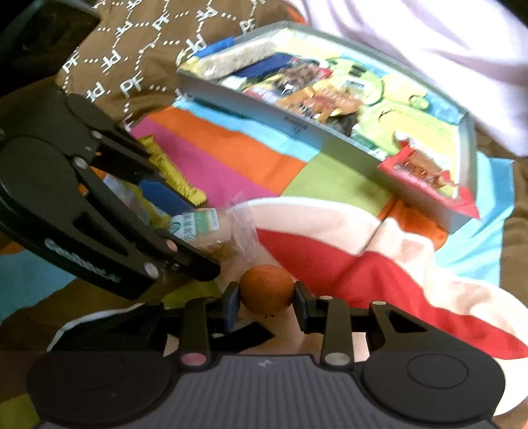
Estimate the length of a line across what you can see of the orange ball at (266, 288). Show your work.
True size ≈ 3.0 cm
Opposite edges: (266, 264), (266, 314)
Size in pixels = 314 − 264 = 50 px
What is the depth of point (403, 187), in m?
0.190
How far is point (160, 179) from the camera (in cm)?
16.2
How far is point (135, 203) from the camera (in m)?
0.197
